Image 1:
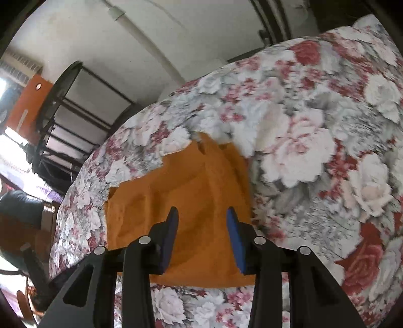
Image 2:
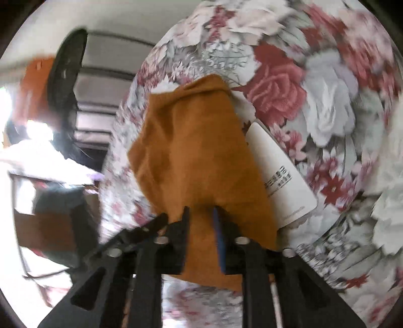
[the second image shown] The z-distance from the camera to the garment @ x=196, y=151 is 12.4 cm.
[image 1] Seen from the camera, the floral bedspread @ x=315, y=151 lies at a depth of 14.6 cm.
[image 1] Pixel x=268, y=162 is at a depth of 18.0 cm.
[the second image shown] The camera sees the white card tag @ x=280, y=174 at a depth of 11.1 cm.
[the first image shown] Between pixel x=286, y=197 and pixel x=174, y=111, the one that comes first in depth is pixel x=286, y=197.
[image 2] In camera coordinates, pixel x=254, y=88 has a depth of 11.9 cm.
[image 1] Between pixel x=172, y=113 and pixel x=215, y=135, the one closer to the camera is pixel x=215, y=135.
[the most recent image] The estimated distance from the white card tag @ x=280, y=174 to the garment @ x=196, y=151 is 7.0 cm.
